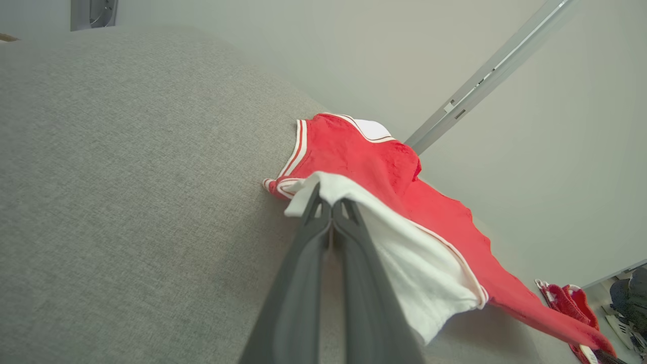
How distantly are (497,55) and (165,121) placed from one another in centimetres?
79.5

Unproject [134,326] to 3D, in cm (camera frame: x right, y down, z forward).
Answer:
(-10.8, 8.8, 13.7)

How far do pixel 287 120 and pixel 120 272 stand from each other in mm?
255

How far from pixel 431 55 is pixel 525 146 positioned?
1.432ft

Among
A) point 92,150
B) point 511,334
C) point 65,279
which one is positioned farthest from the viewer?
point 511,334

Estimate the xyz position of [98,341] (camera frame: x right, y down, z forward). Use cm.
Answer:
(-12.2, 9.1, 12.6)

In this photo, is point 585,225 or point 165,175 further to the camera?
point 585,225

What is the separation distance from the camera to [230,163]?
239 millimetres

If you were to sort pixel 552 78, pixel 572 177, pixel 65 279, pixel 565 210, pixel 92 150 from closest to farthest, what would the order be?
pixel 65 279, pixel 92 150, pixel 552 78, pixel 572 177, pixel 565 210

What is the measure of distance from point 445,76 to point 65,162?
79.6cm

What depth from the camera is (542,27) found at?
599 mm

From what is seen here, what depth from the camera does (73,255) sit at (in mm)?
138

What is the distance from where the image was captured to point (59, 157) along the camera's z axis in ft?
0.53

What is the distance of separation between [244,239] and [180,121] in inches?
5.27

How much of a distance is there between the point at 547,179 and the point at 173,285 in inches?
43.12

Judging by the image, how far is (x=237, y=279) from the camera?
0.589 feet

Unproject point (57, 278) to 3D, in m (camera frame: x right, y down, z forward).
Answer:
(-0.148, 0.059, 0.129)

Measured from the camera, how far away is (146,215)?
171mm

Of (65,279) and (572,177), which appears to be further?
(572,177)

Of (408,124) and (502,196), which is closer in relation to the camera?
(408,124)

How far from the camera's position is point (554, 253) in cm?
99.5

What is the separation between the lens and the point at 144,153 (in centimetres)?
19.7

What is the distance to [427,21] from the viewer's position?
2.066 ft
